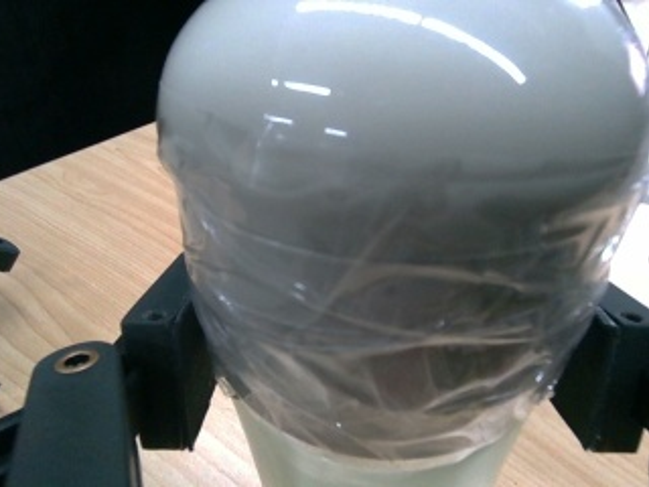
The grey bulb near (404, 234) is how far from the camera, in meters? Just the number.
0.051
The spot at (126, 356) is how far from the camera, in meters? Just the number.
0.071
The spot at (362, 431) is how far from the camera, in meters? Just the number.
0.067
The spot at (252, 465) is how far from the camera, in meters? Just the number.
0.204
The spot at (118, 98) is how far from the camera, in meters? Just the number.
1.243
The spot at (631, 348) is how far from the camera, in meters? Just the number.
0.068
